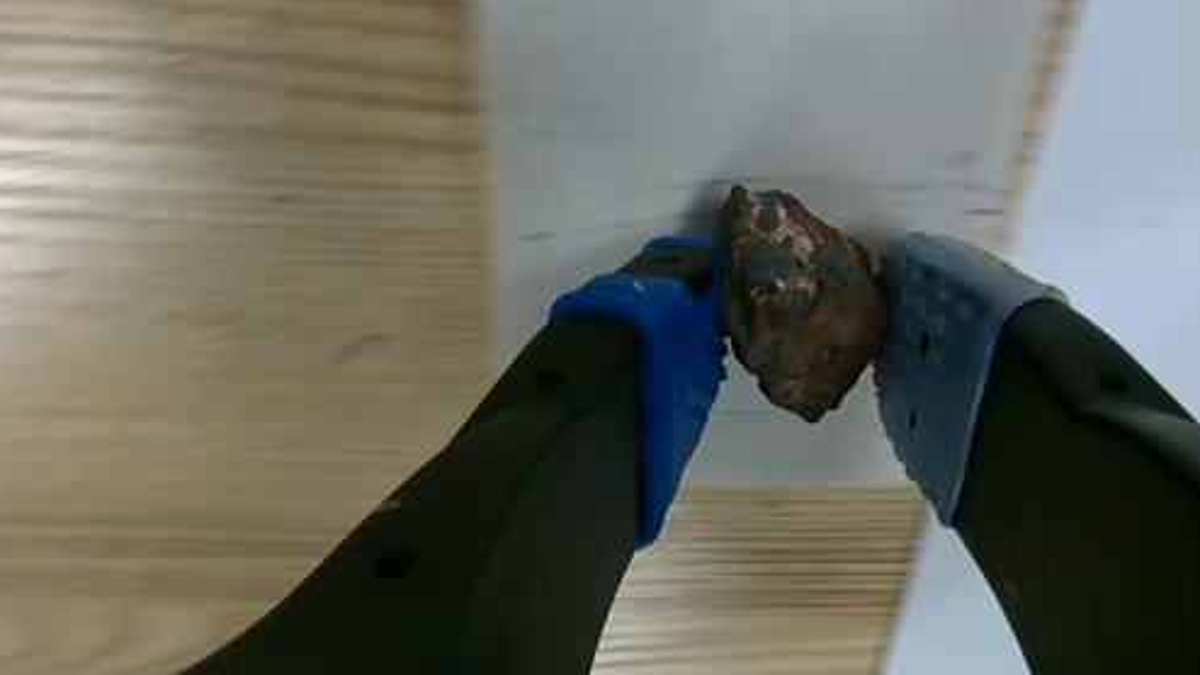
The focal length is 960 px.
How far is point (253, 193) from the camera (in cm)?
12.1
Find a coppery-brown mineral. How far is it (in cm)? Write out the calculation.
Position in the image: (797, 312)
Opposite edges: (725, 303), (882, 303)
Size in the image = 882 − 725 = 157 px
Real size ≈ 2.1 cm
Depth = focal length × real size / size in the image = 960 × 2.1 / 157 = 12.8 cm
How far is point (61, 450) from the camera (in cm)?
14.2
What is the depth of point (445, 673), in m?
0.068
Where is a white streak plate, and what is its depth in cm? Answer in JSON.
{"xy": [737, 49], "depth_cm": 10.0}
